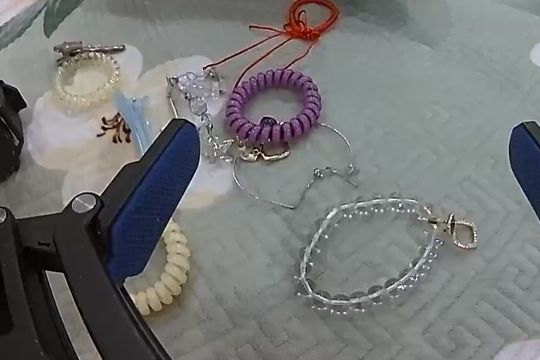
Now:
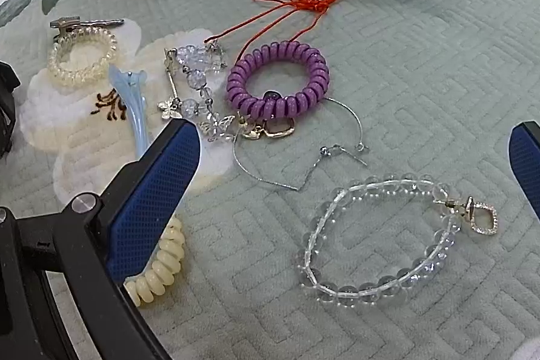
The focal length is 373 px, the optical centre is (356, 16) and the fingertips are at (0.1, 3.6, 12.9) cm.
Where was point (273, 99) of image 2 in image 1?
[269, 124]
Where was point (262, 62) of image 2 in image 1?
[258, 89]
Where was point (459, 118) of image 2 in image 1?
[443, 141]
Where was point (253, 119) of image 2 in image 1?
[250, 143]
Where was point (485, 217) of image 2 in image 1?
[466, 232]
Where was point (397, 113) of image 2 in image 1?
[385, 137]
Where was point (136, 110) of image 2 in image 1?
[141, 134]
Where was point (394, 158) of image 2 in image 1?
[382, 179]
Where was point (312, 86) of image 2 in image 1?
[305, 113]
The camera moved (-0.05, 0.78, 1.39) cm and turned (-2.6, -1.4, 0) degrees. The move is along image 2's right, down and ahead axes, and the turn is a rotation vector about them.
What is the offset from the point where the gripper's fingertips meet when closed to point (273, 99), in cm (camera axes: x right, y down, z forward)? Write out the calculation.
Same point in image 1: (269, 124)
Lens distortion: small
Without the rotation = (269, 124) rotated by (2.6, 1.4, 0) degrees = (280, 105)
Disparity in x = 280 - 273 = 7 px, too small to triangulate
Estimated depth ~ 17.3 cm
Right of the camera ~ -4.0 cm
Down from the camera ~ 4.0 cm
From the fingertips = (right, down, depth) - fingertips = (-4.0, 4.0, 17.3) - (0.1, 3.6, 12.9) = (-4.1, 0.4, 4.4) cm
Would closing now pinch that exact spot? no
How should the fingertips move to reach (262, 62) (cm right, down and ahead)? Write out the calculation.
Same point in image 1: (258, 89)
Lens distortion: small
Without the rotation = (258, 89) rotated by (2.6, 1.4, 0) degrees = (268, 71)
Disparity in y = 71 - 62 = 9 px, too small to triangulate
Estimated depth ~ 19.9 cm
Right of the camera = (x - centre x) * depth / focal length = (262 - 356) * 19.9 / 373 = -5.0 cm
Down from the camera = (y - centre y) * depth / focal length = (62 - 16) * 19.9 / 373 = 2.5 cm
From the fingertips = (right, down, depth) - fingertips = (-5.0, 2.5, 19.9) - (0.1, 3.6, 12.9) = (-5.1, -1.1, 7.0) cm
Would closing now pinch that exact spot? no
